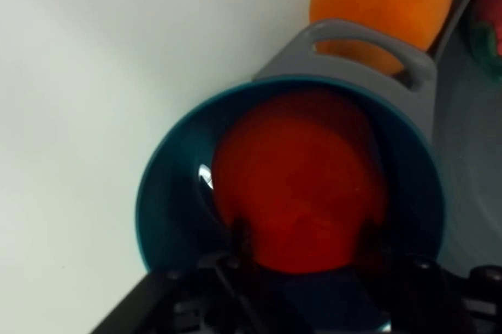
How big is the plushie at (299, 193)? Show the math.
Real size ≈ 7.4 cm
Opposite edges: (275, 96), (319, 271)
Apparent size = √((319 − 275)² + (271 − 96)²) = 180 px
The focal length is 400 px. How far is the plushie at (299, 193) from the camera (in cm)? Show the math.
Distance from the camera = focal length × real size ÷ apparent size = 400 × 7.4 ÷ 180 = 16.4 cm
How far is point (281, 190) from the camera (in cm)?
15.4
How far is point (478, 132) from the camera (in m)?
0.202
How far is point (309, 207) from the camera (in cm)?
15.4
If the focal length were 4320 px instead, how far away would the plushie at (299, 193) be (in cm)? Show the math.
Distance from the camera = focal length × real size ÷ apparent size = 4320 × 7.4 ÷ 180 = 177.6 cm
